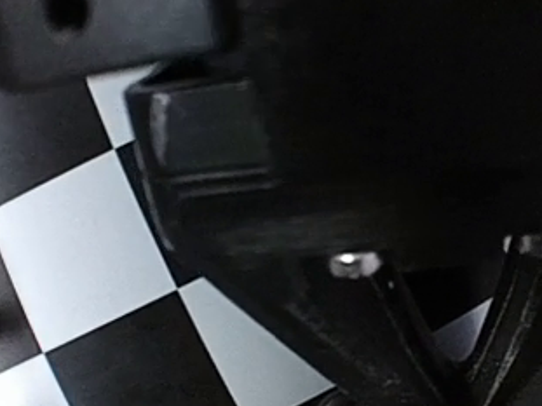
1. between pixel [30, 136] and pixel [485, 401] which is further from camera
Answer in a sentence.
I'd go with pixel [30, 136].
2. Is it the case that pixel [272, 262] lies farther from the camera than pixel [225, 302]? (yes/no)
No.
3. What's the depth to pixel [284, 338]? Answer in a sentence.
Pixel [284, 338] sits about 2.9 inches away.
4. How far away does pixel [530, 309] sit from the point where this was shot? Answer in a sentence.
I'd estimate 2.9 inches.
